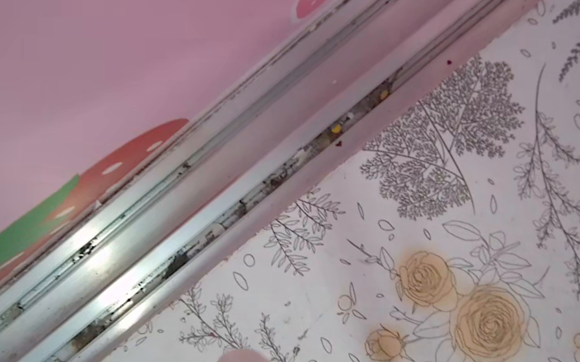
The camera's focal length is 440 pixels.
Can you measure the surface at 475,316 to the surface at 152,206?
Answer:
approx. 19 cm
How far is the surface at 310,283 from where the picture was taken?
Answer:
approx. 23 cm
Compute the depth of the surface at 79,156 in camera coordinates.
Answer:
approx. 16 cm
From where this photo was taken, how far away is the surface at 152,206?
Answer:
approx. 27 cm
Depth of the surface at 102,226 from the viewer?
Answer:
approx. 27 cm
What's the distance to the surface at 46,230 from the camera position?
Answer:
approx. 23 cm
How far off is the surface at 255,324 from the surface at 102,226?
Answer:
approx. 11 cm
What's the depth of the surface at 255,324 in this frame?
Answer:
approx. 24 cm
